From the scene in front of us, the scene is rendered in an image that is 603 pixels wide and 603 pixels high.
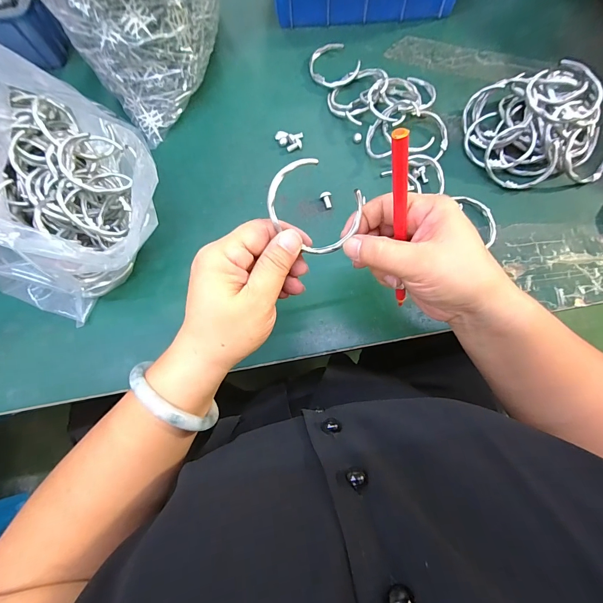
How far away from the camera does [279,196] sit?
36.3 centimetres

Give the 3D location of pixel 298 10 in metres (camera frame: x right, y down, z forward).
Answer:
(-0.003, -0.360, 0.403)

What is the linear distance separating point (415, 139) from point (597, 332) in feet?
3.48

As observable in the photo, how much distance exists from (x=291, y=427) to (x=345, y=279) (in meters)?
0.17

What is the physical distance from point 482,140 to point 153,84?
0.37 metres

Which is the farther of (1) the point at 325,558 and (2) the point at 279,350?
(2) the point at 279,350

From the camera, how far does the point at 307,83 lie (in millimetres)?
403

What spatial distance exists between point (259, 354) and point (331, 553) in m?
0.20

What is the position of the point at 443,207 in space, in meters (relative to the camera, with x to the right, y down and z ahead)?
(0.091, -0.060, 0.210)

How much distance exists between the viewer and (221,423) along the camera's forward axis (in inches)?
13.59

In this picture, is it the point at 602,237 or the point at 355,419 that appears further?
the point at 602,237

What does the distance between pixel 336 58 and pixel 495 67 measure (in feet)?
0.63

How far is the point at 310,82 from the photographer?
15.82 inches

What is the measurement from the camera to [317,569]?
133 millimetres

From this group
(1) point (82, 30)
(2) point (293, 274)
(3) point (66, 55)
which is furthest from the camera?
(3) point (66, 55)

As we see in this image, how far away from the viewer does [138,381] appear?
0.21 meters

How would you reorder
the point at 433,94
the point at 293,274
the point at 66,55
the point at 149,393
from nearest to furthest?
1. the point at 149,393
2. the point at 293,274
3. the point at 433,94
4. the point at 66,55

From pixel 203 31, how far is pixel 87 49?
125mm

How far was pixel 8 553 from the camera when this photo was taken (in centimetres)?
20.4

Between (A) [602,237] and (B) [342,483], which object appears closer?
(B) [342,483]

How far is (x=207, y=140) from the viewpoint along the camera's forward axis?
391 mm

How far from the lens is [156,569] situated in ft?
0.52

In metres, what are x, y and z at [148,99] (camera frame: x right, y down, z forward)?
(-0.174, -0.231, 0.371)
